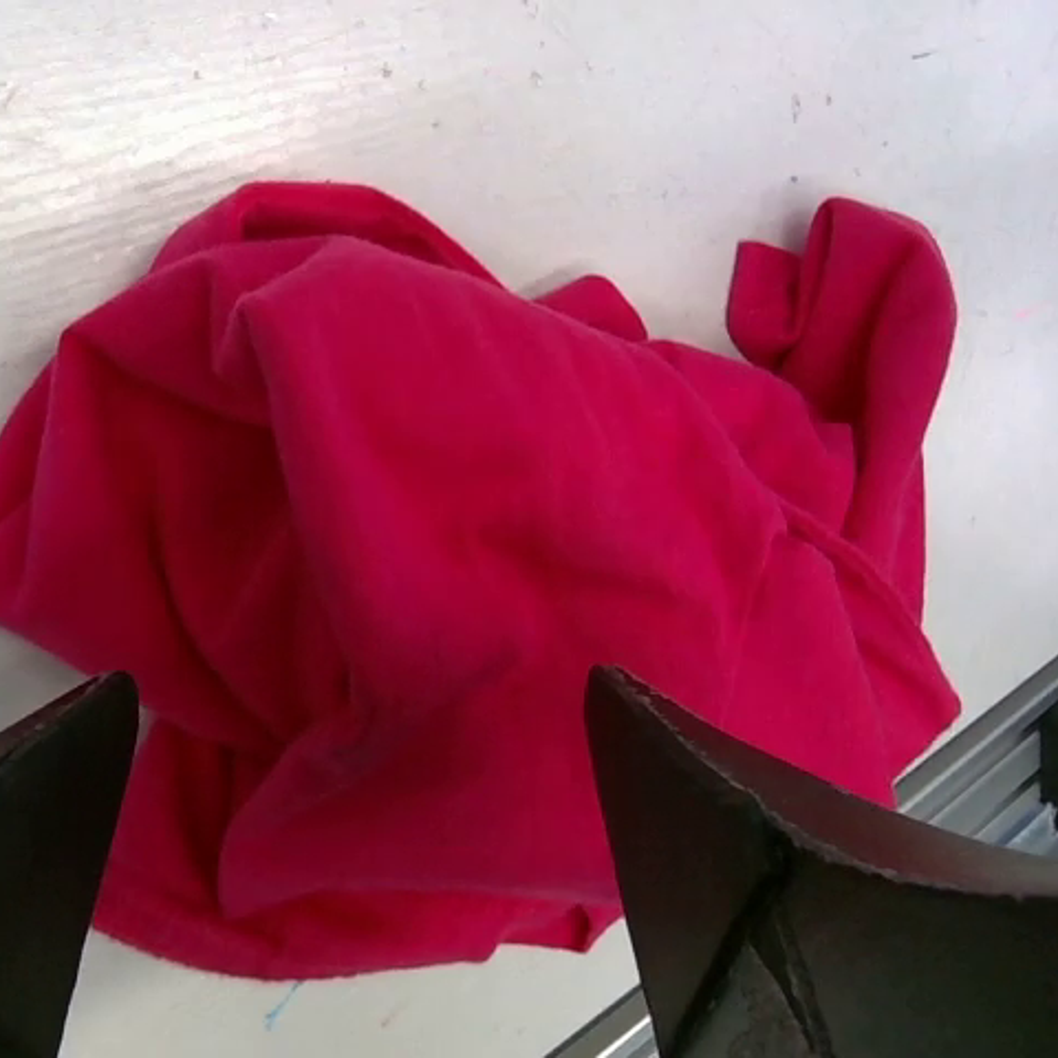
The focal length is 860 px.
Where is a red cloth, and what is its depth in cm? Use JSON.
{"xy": [333, 486], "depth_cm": 13.3}
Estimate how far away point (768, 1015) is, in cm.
7.8
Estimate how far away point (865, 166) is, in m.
0.28
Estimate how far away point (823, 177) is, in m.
0.27
